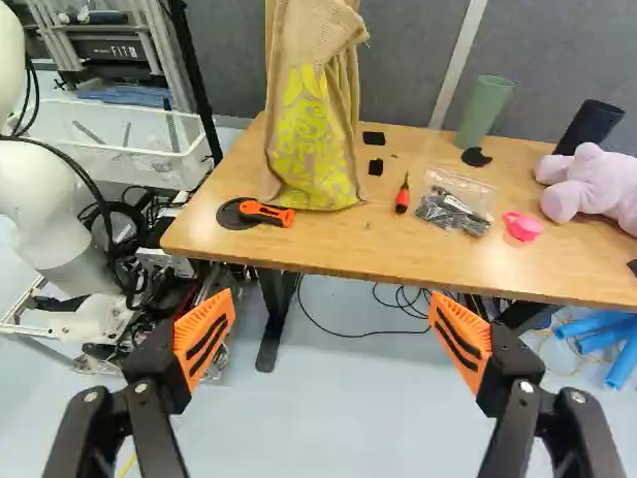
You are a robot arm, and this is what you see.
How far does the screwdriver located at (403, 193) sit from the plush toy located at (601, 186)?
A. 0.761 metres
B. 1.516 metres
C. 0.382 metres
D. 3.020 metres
C. 0.382 metres
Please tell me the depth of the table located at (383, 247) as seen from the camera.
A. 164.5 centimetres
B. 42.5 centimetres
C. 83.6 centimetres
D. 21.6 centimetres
B. 42.5 centimetres
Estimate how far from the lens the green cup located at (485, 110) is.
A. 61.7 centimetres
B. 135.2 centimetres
A. 61.7 centimetres
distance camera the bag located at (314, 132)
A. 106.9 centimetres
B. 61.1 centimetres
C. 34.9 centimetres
C. 34.9 centimetres
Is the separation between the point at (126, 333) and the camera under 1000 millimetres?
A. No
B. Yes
B. Yes
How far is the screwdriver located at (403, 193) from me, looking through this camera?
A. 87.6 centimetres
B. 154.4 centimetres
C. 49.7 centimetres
C. 49.7 centimetres
